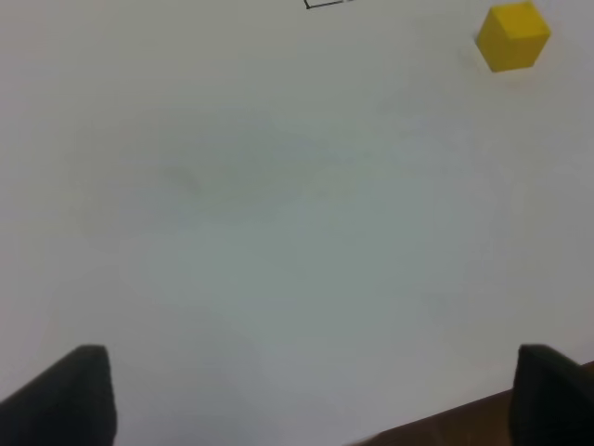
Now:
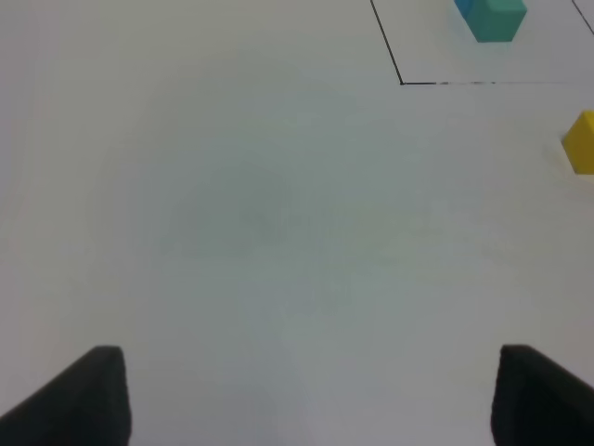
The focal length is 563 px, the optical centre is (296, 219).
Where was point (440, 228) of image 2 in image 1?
[367, 152]
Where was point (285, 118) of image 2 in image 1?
[193, 67]
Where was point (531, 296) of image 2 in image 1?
[462, 203]
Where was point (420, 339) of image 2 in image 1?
[362, 266]
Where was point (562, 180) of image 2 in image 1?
[480, 81]
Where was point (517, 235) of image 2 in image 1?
[442, 145]
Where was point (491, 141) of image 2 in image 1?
[406, 54]
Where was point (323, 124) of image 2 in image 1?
[234, 66]
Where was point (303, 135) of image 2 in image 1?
[215, 81]
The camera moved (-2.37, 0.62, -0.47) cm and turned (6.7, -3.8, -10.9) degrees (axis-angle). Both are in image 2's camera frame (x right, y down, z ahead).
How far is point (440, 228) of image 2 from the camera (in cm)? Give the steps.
Match in image 1: (367, 152)
Lens distortion: small
With the camera's turn undone = (367, 152) rotated by (-6.7, 3.8, 10.9) degrees = (410, 236)
Parallax in x = 410 - 440 = -30 px
Pixels from centre = 410 - 296 = 114 px
Depth = (focal length · move right - pixels from centre · move ahead) / parallax = (563 · (-2.37) - 114 · (-0.47)) / (-30) = (-1334.31 - (-53.58)) / (-30) = -1280.73 / (-30) = 42.7 cm
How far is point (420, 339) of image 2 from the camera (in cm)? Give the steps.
Match in image 1: (362, 266)
Lens distortion: small
With the camera's turn undone = (362, 266) rotated by (-6.7, 3.8, 10.9) degrees = (385, 349)
Parallax in x = 385 - 420 = -35 px
Pixels from centre = 385 - 296 = 89 px
Depth = (focal length · move right - pixels from centre · move ahead) / parallax = (563 · (-2.37) - 89 · (-0.47)) / (-35) = (-1334.31 - (-41.83)) / (-35) = -1292.48 / (-35) = 36.9 cm
